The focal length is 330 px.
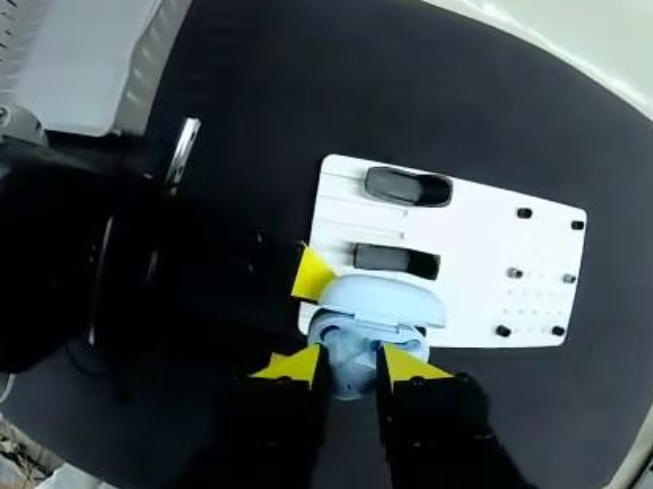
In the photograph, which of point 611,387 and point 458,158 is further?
point 611,387

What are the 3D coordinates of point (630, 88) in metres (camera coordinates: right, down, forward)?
(0.435, -0.225, 0.289)

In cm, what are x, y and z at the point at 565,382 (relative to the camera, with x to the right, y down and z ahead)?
(28.8, 17.8, 30.7)

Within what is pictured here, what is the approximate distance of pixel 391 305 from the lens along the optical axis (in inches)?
4.48

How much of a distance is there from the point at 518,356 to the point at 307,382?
1.006 ft

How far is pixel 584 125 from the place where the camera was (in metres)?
0.286

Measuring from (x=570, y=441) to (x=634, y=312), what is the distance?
0.683 ft

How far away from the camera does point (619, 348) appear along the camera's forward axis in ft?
1.019

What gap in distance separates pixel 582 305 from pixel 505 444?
0.193 metres

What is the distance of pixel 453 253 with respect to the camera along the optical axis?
0.283m

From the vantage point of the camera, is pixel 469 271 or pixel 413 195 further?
pixel 469 271

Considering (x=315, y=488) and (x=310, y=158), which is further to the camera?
(x=315, y=488)

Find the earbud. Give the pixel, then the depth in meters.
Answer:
[348, 337], 0.114 meters

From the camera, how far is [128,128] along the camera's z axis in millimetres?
231

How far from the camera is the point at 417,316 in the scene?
0.115m

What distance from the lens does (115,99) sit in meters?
0.196

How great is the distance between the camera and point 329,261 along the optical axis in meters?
0.278

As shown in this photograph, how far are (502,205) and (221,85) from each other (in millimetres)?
285

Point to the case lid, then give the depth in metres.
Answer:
(379, 302), 0.114 metres
